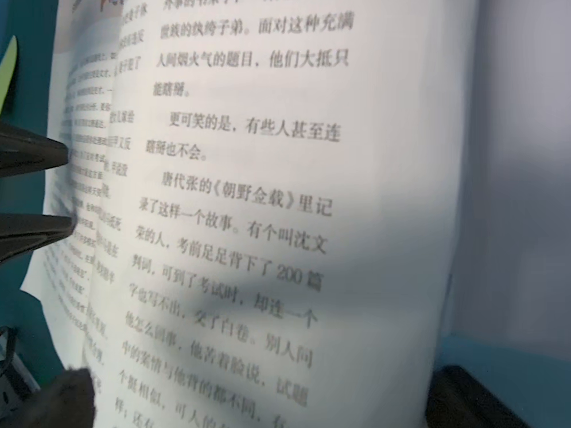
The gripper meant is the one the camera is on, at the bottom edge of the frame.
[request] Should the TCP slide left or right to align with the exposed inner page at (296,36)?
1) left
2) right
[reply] 2) right
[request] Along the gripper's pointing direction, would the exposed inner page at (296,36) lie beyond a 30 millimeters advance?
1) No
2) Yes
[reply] 2) Yes
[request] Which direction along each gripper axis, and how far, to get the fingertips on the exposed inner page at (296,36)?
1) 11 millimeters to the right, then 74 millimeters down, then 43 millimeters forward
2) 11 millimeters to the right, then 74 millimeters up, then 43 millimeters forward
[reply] 2) 11 millimeters to the right, then 74 millimeters up, then 43 millimeters forward
